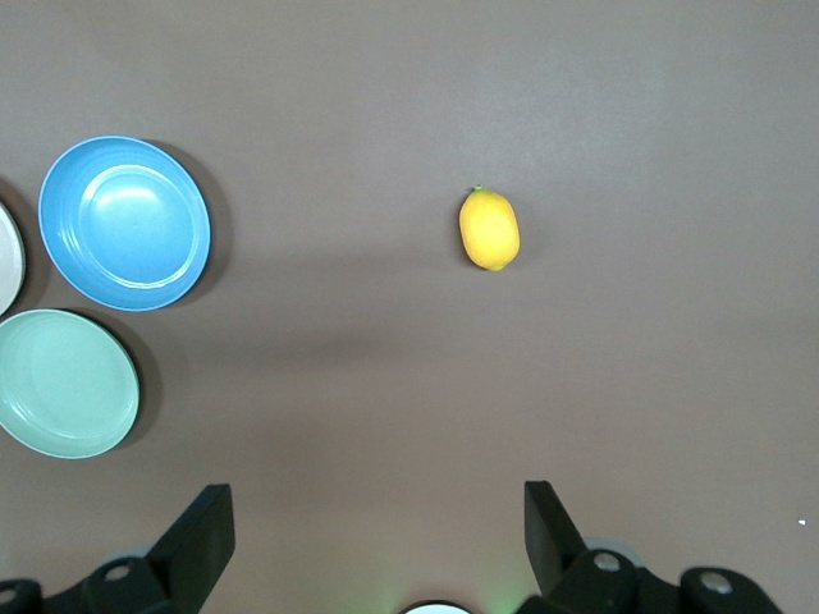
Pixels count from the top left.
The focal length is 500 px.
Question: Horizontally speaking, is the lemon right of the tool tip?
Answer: Yep.

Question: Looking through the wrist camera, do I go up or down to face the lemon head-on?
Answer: Up.

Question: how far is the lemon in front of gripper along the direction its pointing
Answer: 35.9 cm.

